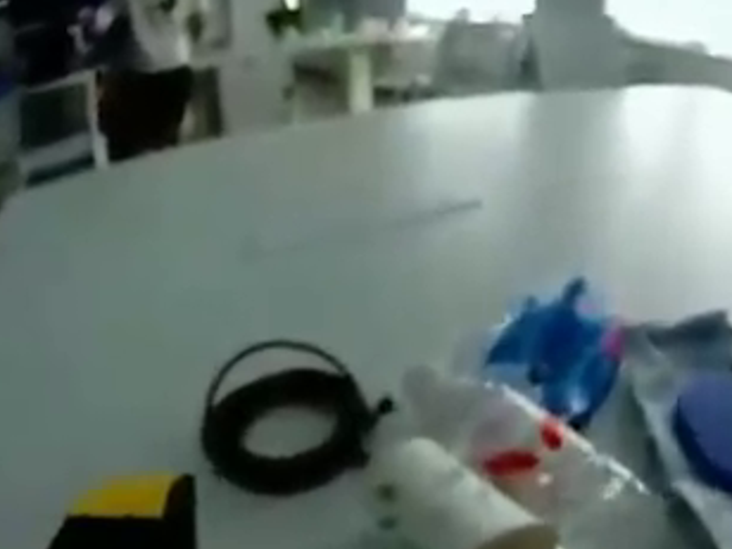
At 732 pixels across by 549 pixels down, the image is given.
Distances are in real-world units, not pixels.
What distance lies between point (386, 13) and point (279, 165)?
441.9cm

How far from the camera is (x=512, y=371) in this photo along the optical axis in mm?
290

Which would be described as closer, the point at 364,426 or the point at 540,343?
the point at 364,426

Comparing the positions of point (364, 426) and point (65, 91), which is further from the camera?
point (65, 91)

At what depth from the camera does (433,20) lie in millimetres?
3683

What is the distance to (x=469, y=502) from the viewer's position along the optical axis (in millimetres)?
196

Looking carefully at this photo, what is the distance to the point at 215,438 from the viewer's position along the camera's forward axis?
0.305 m

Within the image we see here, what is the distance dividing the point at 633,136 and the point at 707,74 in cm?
163.5

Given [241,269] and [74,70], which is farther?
[74,70]

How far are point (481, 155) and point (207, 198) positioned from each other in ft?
1.460

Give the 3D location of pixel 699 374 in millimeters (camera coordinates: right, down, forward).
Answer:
(239, 75, 303)

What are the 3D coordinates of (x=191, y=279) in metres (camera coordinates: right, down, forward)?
(-0.187, 0.005, 0.515)

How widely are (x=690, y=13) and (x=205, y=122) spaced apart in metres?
2.869

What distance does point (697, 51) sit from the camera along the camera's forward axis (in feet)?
6.317

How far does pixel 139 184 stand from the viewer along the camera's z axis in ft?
2.700

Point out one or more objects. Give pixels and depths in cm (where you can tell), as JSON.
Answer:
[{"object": "white paper cup", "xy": [455, 535], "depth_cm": 18.1}, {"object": "blue packet", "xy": [557, 350], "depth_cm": 34.2}, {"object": "black coiled cable", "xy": [284, 417]}, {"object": "clear bottle", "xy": [540, 452]}, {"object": "white table", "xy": [165, 257], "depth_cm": 56.3}, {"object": "blue disc", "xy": [718, 431], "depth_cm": 25.0}]

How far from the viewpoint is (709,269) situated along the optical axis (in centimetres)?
44.6

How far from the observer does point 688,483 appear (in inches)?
8.91
